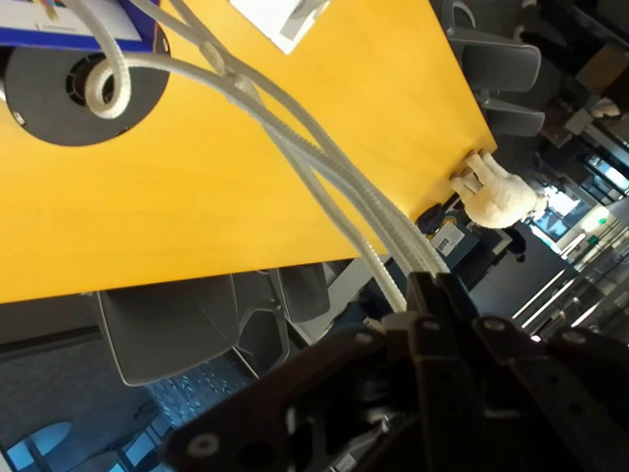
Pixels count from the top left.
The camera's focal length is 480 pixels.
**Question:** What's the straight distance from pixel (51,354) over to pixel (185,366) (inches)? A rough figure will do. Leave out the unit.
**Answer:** 84

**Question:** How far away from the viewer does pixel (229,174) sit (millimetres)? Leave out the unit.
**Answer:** 1082

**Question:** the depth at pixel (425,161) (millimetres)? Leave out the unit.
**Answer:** 2072

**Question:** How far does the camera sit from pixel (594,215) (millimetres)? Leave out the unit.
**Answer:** 8598

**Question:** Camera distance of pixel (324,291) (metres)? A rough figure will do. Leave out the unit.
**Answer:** 2.23

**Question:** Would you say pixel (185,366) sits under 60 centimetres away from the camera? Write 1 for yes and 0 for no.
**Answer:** 0

